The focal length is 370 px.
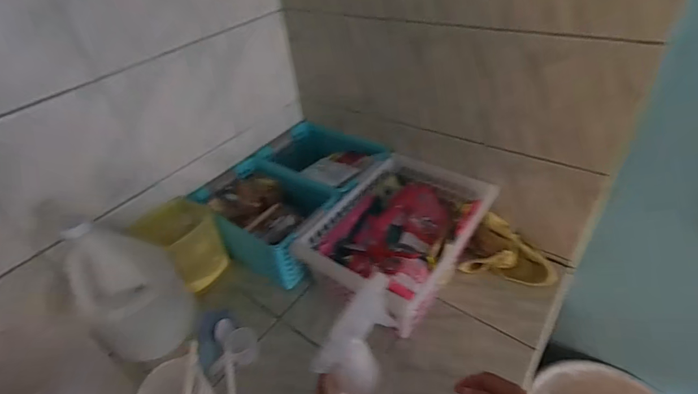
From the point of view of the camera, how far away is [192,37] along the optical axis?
0.70 m

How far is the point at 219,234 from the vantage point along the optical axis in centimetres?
72.5

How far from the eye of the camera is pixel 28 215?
611 mm

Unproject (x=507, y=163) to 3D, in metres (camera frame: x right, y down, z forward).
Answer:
(0.287, -0.059, 0.665)

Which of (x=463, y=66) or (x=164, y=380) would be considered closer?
(x=164, y=380)

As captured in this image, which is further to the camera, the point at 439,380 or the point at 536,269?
the point at 536,269

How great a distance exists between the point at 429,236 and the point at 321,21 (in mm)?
482

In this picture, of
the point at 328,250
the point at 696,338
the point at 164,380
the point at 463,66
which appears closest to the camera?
the point at 164,380

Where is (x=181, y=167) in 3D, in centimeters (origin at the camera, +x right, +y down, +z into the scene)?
(-32.5, -5.7, 72.2)

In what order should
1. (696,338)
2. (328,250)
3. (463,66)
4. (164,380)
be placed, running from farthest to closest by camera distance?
(696,338), (328,250), (463,66), (164,380)

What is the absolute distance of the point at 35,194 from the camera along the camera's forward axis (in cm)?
54.7

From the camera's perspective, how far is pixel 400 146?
800mm

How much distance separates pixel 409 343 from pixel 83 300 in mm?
492

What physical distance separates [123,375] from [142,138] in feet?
1.25

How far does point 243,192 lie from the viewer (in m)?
0.86

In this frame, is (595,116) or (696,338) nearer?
(595,116)

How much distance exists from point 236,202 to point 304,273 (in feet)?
0.65

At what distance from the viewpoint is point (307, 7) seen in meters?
0.75

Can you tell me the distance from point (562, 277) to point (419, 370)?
33.4 centimetres

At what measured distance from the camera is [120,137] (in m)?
0.62

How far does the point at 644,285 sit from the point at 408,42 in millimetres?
1387

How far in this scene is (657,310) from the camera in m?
1.36

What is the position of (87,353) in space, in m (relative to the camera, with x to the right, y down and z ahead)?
(-0.356, 0.213, 0.503)
